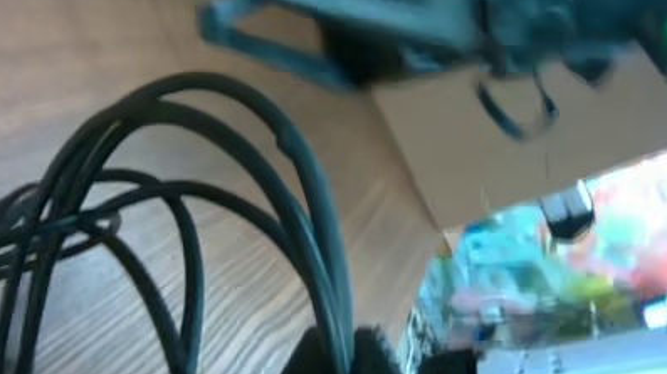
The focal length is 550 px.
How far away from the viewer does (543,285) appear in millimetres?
2415

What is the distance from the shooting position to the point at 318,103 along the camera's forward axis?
2.508ft

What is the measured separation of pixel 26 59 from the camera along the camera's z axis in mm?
389

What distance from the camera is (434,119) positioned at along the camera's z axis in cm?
94.6

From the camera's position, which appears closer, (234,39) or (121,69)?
(234,39)

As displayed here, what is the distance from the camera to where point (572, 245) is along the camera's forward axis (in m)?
2.320

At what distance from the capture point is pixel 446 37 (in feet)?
0.581

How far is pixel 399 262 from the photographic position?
0.807 m

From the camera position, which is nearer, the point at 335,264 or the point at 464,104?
the point at 335,264

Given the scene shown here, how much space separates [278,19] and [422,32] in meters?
0.648

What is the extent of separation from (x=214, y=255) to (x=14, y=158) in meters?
0.182

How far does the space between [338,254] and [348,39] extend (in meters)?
0.173

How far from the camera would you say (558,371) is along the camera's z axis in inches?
16.84

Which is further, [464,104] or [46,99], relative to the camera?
[464,104]

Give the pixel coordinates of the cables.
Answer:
[143,193]

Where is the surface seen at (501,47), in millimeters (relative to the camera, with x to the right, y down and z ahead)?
(59, -49, 188)

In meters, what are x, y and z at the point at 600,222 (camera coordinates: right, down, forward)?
(1.105, 0.145, 2.228)

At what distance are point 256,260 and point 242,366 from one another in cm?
10.2
